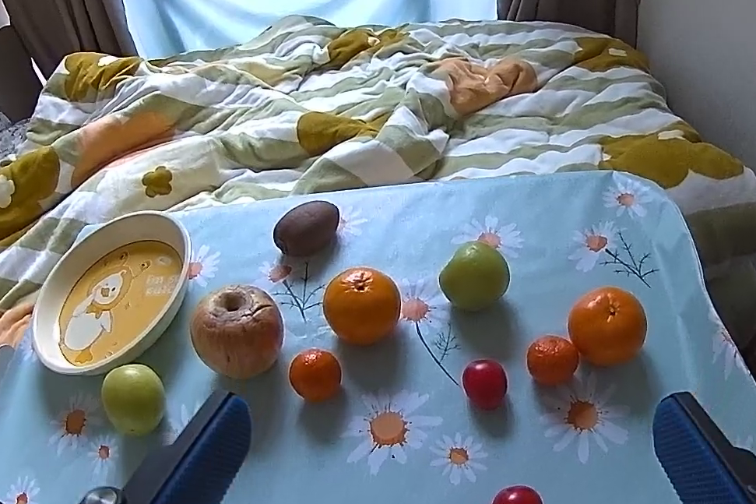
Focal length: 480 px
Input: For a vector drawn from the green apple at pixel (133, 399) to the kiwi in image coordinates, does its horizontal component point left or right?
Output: Right
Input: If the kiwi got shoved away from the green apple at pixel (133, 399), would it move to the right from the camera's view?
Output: Yes
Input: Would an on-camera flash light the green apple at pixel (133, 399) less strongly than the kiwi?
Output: No
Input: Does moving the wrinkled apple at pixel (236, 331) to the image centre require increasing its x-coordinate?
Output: Yes
